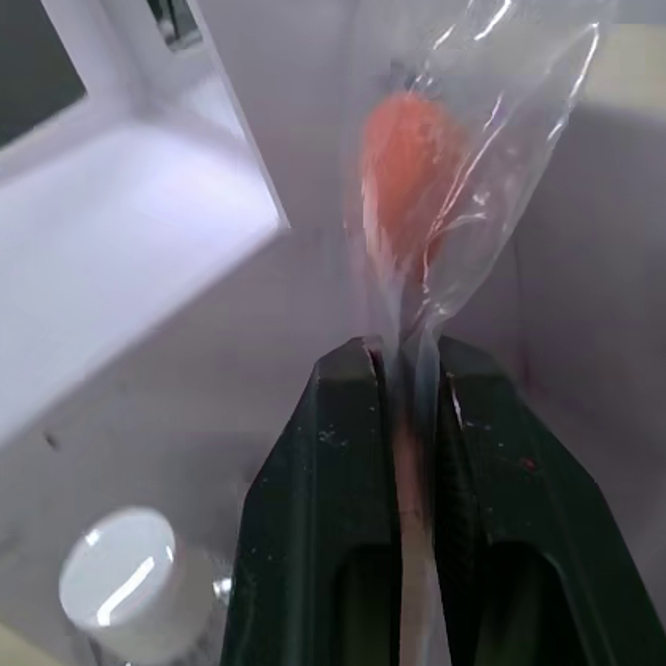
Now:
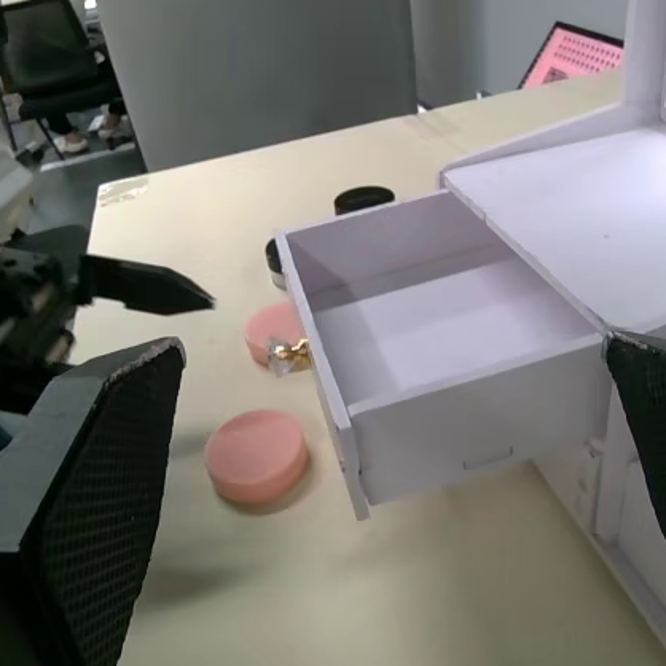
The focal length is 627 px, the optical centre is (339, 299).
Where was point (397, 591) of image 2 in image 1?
out of view
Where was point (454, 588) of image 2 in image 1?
out of view
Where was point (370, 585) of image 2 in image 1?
out of view
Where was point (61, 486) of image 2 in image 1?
on the gripper
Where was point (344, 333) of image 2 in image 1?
out of view
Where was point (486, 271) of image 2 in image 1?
out of view
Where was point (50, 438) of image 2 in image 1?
on the gripper
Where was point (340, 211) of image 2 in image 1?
out of view
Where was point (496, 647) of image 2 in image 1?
out of view
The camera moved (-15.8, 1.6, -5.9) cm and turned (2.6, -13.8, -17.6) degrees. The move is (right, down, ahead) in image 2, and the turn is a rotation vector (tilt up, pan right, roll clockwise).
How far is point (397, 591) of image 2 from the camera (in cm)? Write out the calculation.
In image 1: out of view, so can't triangulate
Estimated depth ~ 26.2 cm
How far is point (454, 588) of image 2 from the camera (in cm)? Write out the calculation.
In image 1: out of view, so can't triangulate
Estimated depth ~ 25.8 cm
